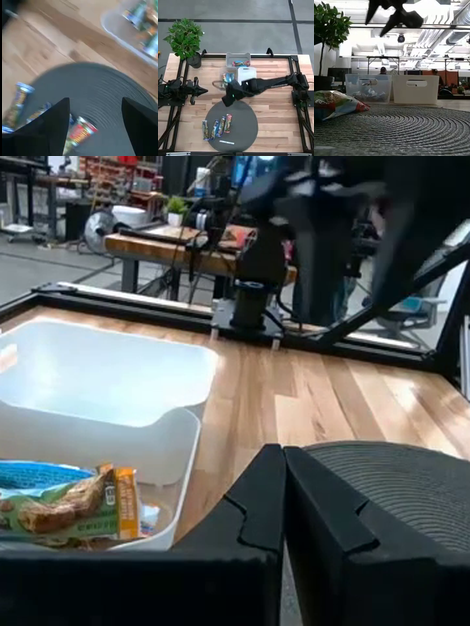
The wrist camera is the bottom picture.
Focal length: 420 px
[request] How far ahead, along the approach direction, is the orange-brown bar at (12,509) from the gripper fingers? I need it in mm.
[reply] 99
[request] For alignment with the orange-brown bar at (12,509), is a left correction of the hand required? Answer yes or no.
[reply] yes
